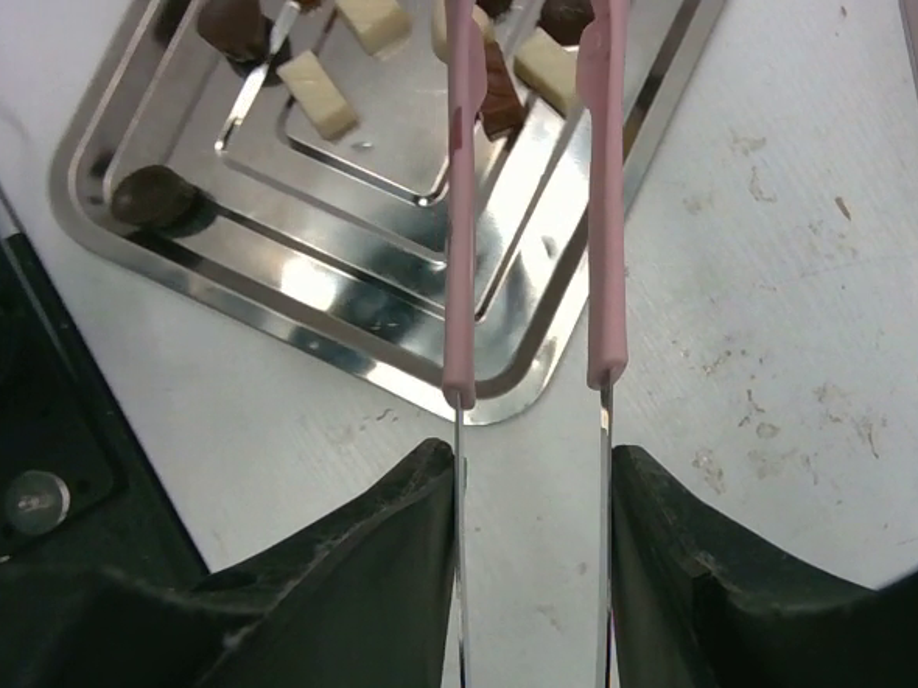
* **fingers to the chocolate @ (x=153, y=201) forward along the gripper's axis:** 178 mm
* **L/R offset from the fingertips to the silver tray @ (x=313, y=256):** left by 108 mm
* **fingertips to the silver tray along approach axis:** 170 mm
